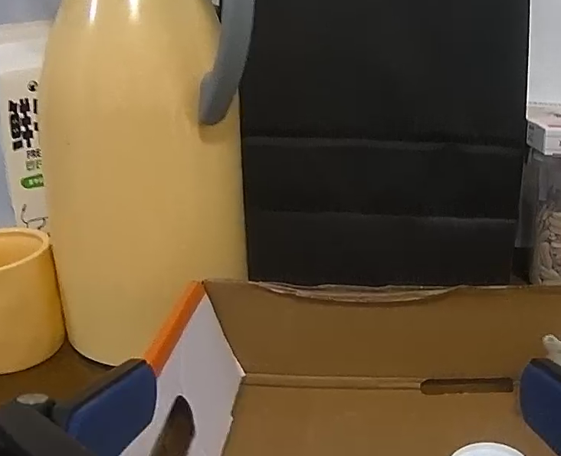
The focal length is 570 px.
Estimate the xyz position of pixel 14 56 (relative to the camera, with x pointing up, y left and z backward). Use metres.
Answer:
(0.135, 0.216, -0.410)

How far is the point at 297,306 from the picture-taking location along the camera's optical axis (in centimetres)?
33.1

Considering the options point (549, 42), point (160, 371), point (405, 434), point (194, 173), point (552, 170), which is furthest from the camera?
point (549, 42)

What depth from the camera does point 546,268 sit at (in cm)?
46.2

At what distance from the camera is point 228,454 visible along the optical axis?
29.0 centimetres

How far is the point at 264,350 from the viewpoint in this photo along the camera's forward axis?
1.126 feet

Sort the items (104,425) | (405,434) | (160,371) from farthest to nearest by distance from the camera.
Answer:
(405,434)
(160,371)
(104,425)

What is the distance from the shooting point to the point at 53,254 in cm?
37.8

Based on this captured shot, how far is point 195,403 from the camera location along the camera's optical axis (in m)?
0.277

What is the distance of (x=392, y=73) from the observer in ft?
1.451

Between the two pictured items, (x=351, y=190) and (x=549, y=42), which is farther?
(x=549, y=42)

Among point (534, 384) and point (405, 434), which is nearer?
point (534, 384)

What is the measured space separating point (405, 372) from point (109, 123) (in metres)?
0.233

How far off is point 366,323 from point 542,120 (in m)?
0.239

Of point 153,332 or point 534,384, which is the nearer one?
point 534,384

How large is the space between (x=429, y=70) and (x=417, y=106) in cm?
3.1

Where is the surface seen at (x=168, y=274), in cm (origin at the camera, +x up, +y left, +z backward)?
(-2.9, 7.0, -35.6)

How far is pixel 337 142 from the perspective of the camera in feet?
1.525

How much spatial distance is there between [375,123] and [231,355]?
22.4 centimetres

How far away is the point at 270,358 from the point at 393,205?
0.188 meters

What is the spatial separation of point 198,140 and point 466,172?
0.230 m

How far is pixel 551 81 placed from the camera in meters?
0.527

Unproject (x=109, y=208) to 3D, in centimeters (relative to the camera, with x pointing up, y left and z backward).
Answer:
(1.1, 10.4, -34.0)
